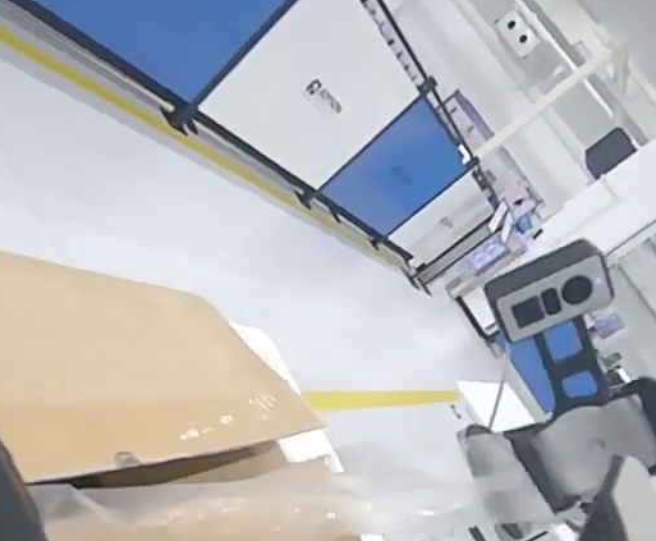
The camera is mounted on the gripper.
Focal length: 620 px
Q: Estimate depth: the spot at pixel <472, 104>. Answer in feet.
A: 20.0 ft.
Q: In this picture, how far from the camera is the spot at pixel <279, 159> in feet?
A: 13.1 ft.
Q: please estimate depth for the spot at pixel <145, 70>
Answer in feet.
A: 9.8 ft.
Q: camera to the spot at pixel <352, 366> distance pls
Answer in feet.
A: 10.4 ft.
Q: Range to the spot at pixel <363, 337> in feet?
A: 12.1 ft.
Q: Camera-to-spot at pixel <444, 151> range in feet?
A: 16.0 ft.
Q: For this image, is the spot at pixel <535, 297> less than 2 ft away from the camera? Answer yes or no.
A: Yes.
